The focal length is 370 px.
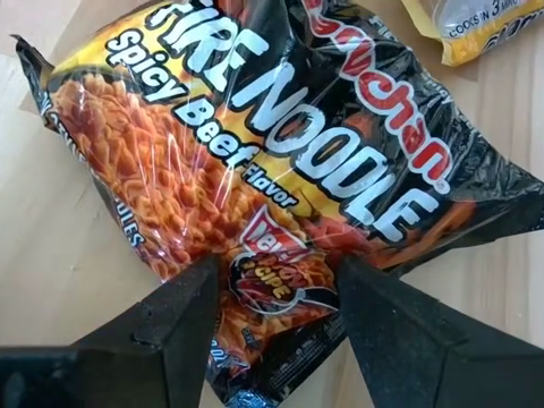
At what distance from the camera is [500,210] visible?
10.8 cm

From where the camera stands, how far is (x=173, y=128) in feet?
0.33

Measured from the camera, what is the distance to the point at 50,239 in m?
0.12

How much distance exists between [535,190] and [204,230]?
0.09m

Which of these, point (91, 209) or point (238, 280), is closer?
point (238, 280)

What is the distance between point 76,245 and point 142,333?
0.08 meters

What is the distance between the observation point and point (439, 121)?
10.7 cm

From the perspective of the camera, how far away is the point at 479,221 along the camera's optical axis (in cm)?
10.7

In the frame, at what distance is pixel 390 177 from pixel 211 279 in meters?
0.06

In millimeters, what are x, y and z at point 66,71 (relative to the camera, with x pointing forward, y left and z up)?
(108, 63, 41)

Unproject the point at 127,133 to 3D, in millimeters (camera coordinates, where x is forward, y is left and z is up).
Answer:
(104, 42, 21)

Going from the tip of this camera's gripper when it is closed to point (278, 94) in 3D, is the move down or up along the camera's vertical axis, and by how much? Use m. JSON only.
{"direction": "up", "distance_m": 0.049}

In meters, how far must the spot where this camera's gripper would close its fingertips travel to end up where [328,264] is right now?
0.02

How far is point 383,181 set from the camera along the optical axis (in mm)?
102

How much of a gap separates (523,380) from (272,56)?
8.6 cm

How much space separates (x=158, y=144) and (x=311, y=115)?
0.04 metres

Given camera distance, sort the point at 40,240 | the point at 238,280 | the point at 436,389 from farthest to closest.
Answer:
the point at 40,240 > the point at 238,280 > the point at 436,389

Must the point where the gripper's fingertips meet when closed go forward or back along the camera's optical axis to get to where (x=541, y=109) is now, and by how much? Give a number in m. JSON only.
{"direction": "forward", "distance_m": 0.074}

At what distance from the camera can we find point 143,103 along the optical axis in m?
0.10

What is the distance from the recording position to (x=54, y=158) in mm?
133

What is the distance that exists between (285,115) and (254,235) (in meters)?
0.03

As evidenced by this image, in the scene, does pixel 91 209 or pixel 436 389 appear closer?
pixel 436 389

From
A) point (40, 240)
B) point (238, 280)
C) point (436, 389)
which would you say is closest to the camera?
point (436, 389)

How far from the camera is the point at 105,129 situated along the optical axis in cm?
10.5

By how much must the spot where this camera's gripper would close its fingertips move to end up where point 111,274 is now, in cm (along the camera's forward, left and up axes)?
(1.5, 5.8, -0.5)

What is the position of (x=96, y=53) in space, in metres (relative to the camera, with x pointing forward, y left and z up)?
(0.107, 0.053, 0.045)

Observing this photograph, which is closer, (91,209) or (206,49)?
(206,49)
